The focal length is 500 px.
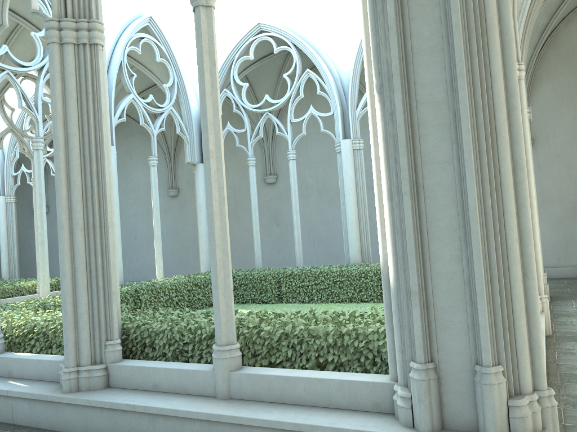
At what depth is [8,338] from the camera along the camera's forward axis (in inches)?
257

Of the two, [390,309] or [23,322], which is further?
[23,322]

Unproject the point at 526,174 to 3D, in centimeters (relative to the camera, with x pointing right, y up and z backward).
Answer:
(157, 27, -331)

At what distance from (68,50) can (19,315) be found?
370 cm

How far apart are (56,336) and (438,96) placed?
5.25 metres

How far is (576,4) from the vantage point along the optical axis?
549 inches

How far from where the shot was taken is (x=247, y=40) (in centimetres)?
1421

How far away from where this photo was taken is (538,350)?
10.6 feet

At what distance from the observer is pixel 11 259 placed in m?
18.8

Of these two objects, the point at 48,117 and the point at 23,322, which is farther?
the point at 48,117

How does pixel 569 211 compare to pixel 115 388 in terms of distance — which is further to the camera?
pixel 569 211

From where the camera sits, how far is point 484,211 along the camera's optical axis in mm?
3195

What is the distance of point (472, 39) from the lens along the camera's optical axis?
3236mm

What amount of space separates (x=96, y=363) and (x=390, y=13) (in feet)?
13.6

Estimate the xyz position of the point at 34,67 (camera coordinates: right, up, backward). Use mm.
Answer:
(-5037, 2957, -9915)

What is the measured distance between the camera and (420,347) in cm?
330

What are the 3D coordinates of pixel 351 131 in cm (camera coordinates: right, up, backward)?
(160, 215, -1265)

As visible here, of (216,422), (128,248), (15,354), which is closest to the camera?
(216,422)

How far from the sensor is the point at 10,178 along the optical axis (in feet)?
62.1

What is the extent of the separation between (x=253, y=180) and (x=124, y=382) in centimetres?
965

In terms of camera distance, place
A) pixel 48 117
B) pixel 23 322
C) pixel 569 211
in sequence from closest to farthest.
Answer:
pixel 23 322 < pixel 569 211 < pixel 48 117

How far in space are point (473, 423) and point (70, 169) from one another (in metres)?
4.21

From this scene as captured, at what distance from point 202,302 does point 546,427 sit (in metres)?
10.3
